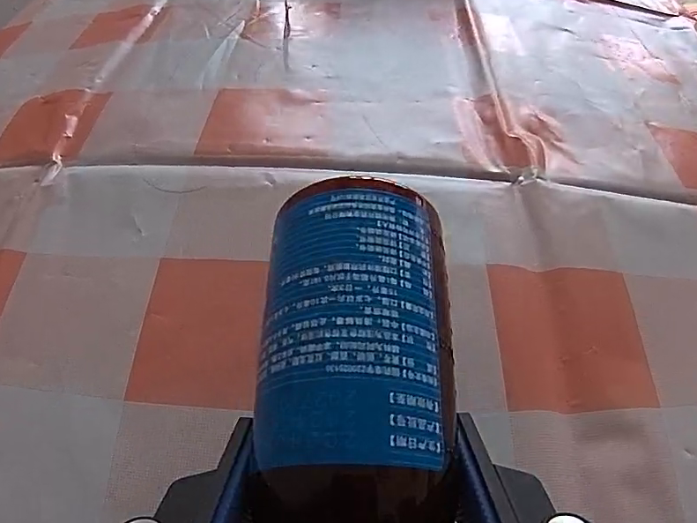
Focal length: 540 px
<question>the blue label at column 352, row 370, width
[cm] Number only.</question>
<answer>3.5</answer>
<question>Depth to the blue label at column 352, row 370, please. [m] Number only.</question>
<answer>0.097</answer>
